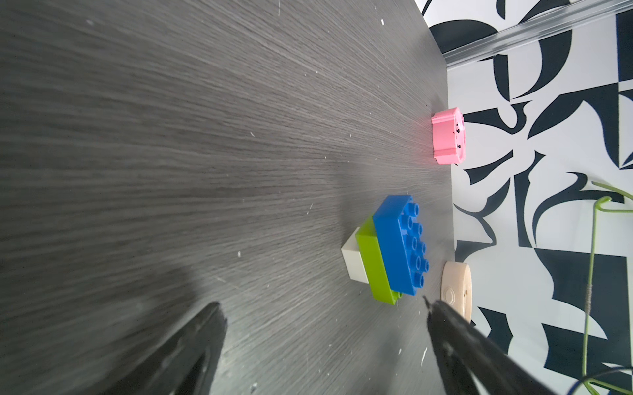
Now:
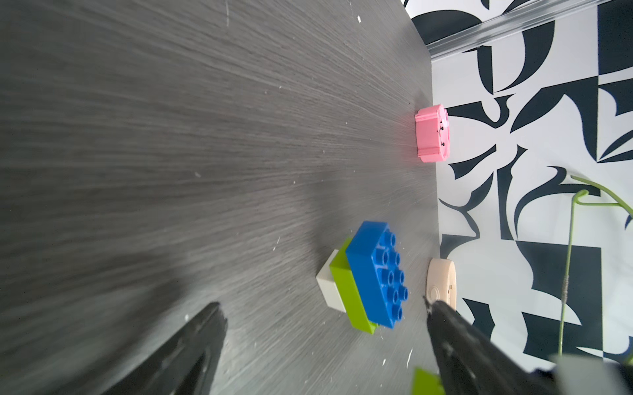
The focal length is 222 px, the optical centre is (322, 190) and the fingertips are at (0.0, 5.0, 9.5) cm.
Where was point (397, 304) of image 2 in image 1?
[419, 272]
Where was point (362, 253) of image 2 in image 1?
[389, 216]
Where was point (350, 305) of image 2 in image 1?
[373, 275]
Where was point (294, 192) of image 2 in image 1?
[325, 166]
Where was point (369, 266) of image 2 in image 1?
[395, 230]
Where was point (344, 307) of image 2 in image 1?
[367, 278]
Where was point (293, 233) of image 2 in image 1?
[323, 203]
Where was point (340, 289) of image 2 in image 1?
[364, 259]
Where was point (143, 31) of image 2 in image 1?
[219, 12]
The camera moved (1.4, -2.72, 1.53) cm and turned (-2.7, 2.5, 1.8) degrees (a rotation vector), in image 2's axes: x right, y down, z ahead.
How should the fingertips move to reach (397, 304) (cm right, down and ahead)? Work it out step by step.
Match in image 1: (419, 272)
Lens distortion: small
With the camera's turn undone = (419, 272) rotated by (2.7, -2.5, -1.8) degrees = (409, 256)
Parallax in y = 256 - 304 = -48 px
Pixels from centre = 256 - 190 = 66 px
Depth = (focal length * move down - pixels from centre * move ahead) / parallax = (222 * (-2.72) - 66 * 1.53) / (-48) = (-603.84 - 100.98) / (-48) = -704.82 / (-48) = 14.7 cm
Right of the camera: about 5.0 cm
Down from the camera: about 7.1 cm
Offset = (right, down, depth) - fingertips = (5.0, 7.1, 14.7) - (0.0, 5.0, 9.5) = (5.0, 2.1, 5.2) cm
Is that point where the fingertips would close? no
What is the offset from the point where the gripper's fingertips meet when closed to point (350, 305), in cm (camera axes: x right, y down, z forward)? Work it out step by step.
Match in image 1: (373, 275)
Lens distortion: small
With the camera's turn undone = (373, 275) rotated by (2.7, -2.5, -1.8) degrees = (365, 261)
Parallax in y = 261 - 305 = -44 px
Pixels from centre = 261 - 190 = 71 px
Depth = (focal length * move down - pixels from centre * move ahead) / parallax = (222 * (-2.72) - 71 * 1.53) / (-44) = (-603.84 - 108.63) / (-44) = -712.47 / (-44) = 16.2 cm
Right of the camera: about 2.1 cm
Down from the camera: about 7.9 cm
Offset = (right, down, depth) - fingertips = (2.1, 7.9, 16.2) - (0.0, 5.0, 9.5) = (2.1, 2.9, 6.7) cm
Is that point where the fingertips would close? no
